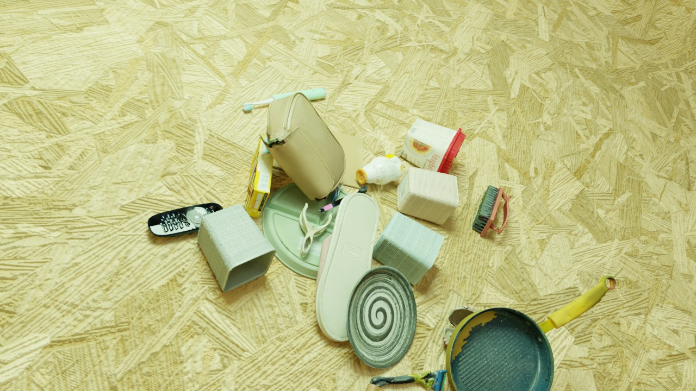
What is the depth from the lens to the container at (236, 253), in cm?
86.1
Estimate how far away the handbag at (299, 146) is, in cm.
96.6
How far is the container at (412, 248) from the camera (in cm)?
100.0
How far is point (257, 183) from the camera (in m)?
0.95
